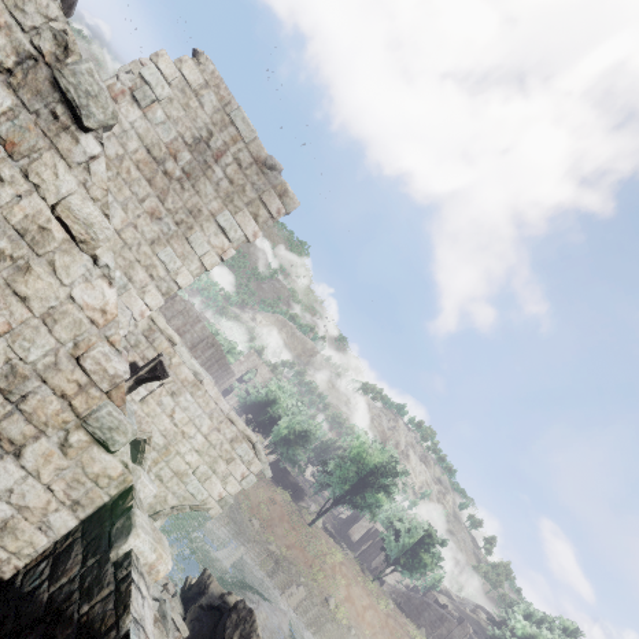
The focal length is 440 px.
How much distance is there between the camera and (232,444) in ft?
40.7

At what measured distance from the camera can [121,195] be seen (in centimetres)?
964

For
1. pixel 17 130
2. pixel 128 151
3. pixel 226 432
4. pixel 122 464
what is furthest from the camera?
pixel 226 432

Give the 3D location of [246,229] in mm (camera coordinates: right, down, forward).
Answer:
(-1886, -2230, 10806)

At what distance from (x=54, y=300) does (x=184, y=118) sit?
21.5 feet

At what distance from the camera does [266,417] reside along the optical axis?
52.5m

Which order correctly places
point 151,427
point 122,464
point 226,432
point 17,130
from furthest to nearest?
point 226,432 > point 151,427 > point 122,464 > point 17,130

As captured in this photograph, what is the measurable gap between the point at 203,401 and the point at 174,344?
1799mm

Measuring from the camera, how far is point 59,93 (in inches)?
190

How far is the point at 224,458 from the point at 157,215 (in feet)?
22.8

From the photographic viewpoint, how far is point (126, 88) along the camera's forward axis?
9485 mm

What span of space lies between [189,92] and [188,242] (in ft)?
11.2

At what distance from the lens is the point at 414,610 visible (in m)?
55.6

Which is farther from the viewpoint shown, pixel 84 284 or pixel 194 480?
pixel 194 480

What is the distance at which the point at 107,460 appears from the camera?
5987 millimetres

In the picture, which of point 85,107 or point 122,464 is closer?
point 85,107

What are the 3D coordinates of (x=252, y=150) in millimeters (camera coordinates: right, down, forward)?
(-1700, -4155, 10750)

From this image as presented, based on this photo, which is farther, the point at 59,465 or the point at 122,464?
the point at 122,464

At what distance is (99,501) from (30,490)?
3.08ft

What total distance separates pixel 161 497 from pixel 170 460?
1.08 m

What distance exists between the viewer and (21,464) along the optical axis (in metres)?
5.42

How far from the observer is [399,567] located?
49.7 m

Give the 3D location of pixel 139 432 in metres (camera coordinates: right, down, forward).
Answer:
(-4.89, 3.03, 11.25)
